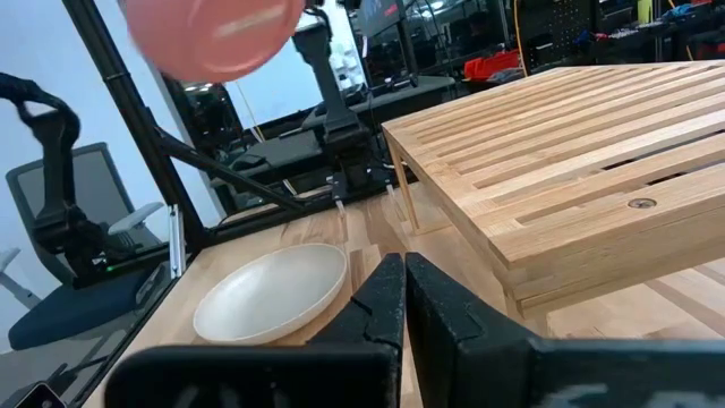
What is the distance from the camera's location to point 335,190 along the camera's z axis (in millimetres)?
785

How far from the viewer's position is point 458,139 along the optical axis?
318mm

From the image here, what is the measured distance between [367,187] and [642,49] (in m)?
2.219

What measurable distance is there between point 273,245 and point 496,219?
0.568 metres

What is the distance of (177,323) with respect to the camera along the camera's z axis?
20.34 inches

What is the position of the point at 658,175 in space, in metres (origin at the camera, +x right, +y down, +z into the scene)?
(0.127, -0.013, 0.159)

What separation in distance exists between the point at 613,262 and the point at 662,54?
2633 mm

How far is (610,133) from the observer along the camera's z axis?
0.220 m

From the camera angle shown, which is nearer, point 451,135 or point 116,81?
point 451,135

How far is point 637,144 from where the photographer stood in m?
0.193

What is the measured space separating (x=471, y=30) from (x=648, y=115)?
3524 mm

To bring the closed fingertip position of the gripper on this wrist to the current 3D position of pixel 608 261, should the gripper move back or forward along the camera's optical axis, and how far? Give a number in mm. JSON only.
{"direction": "forward", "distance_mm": 26}

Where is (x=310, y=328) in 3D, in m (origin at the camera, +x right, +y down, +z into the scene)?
(-0.064, 0.138, 0.414)

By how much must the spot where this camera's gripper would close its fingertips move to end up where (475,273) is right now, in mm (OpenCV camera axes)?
(111, 59, 307)

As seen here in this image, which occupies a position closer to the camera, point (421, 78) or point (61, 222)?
point (61, 222)

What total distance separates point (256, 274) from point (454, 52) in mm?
3381

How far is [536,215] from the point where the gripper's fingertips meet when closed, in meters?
0.081

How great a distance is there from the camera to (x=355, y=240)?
0.594 meters

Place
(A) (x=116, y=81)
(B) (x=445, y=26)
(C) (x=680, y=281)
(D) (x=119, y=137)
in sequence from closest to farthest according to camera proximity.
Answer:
(C) (x=680, y=281)
(A) (x=116, y=81)
(D) (x=119, y=137)
(B) (x=445, y=26)

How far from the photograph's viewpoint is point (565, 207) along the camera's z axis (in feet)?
0.526

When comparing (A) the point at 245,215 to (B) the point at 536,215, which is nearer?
(B) the point at 536,215

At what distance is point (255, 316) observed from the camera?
0.471 m

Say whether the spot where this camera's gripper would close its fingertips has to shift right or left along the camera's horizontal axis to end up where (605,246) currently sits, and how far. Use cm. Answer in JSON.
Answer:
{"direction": "right", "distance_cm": 7.6}

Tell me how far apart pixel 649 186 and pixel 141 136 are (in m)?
0.771

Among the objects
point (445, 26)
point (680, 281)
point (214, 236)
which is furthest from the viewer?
point (445, 26)

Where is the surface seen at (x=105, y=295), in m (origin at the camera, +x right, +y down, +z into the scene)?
(-0.593, 0.202, 0.822)

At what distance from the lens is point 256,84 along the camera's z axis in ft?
11.011
